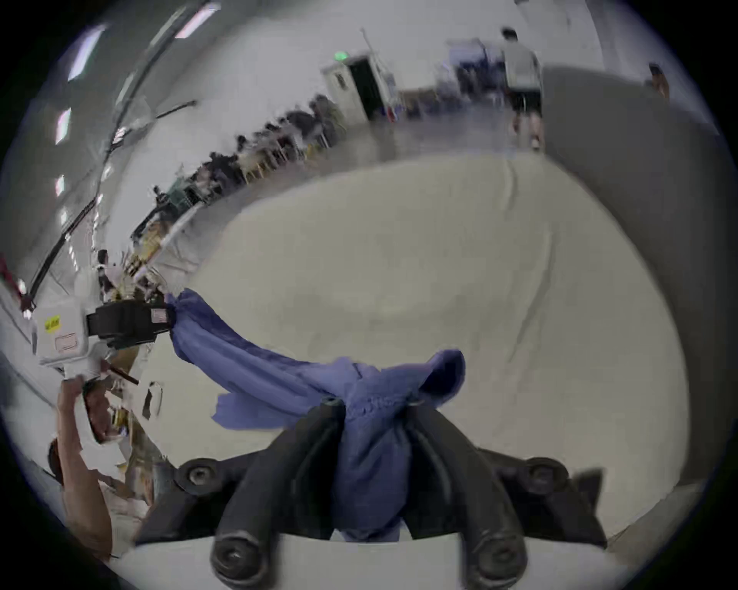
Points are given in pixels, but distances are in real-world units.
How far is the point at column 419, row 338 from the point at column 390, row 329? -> 0.064 meters.
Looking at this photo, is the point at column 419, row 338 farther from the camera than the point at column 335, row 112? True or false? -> False.
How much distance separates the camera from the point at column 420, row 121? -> 4.146 meters.
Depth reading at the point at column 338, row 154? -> 3.527 meters.
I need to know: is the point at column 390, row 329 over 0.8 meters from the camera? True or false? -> False.
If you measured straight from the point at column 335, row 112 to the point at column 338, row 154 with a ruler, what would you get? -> 1.719 meters.
